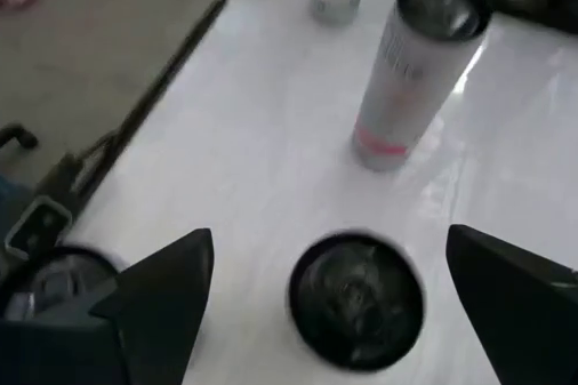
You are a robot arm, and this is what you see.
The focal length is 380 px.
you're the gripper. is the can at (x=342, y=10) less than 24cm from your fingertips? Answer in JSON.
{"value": false}

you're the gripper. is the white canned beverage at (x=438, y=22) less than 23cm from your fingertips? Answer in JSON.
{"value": true}

